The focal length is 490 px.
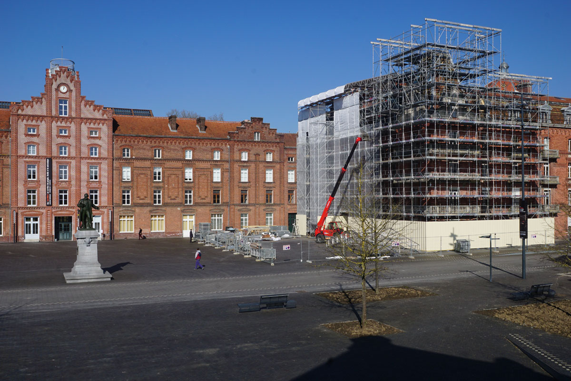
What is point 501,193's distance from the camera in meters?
44.3

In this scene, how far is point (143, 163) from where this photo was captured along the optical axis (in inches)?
2144

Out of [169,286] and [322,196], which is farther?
[322,196]

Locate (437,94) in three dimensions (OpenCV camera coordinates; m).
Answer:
(13.17, -8.31, 42.22)

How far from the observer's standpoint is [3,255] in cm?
3894

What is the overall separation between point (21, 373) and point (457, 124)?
37142 millimetres

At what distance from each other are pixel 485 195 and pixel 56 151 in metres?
42.1

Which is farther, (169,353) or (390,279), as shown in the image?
(390,279)

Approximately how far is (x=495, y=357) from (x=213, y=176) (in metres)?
46.4

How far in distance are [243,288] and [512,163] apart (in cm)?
3075

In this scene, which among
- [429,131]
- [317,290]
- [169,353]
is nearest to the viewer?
[169,353]

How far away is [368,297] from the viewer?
75.9ft

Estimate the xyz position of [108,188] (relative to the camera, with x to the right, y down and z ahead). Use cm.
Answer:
(-1911, -23, 5253)

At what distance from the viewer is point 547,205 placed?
152 ft

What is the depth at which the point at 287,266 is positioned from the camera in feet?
110

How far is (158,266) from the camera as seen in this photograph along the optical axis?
3391cm

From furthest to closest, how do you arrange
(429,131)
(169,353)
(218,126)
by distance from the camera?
(218,126) → (429,131) → (169,353)

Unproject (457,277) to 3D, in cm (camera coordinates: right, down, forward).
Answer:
(1031, 521, 2922)

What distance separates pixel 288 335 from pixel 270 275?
13263mm

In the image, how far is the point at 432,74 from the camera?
136ft

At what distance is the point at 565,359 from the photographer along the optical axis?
14422mm

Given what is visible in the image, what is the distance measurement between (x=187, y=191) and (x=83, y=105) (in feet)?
47.4

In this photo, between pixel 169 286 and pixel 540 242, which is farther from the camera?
pixel 540 242
